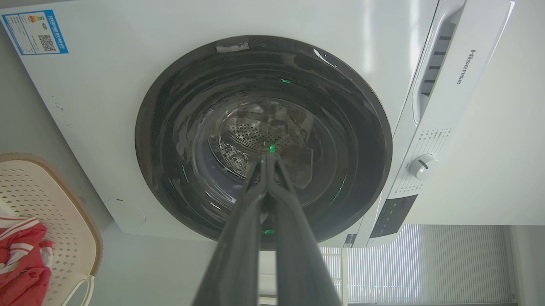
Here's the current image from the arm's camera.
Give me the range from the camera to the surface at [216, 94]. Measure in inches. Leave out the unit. 14
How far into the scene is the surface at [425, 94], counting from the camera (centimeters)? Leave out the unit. 37
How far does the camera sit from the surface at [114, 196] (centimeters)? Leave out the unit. 54
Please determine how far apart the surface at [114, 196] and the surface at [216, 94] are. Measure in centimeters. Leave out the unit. 43
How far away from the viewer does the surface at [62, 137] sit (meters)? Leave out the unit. 0.47
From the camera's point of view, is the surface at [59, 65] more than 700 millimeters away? no
